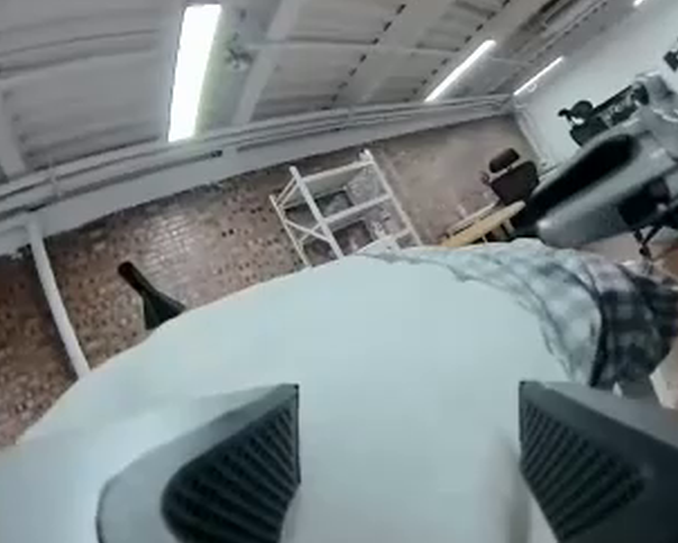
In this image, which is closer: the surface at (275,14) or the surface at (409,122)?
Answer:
surface at (275,14)
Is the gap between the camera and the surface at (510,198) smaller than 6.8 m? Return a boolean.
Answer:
true
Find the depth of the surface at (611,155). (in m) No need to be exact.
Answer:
0.2
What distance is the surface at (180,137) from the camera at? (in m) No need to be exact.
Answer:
2.3
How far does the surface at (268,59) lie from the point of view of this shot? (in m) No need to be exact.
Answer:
2.3
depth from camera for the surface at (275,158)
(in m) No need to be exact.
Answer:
3.6
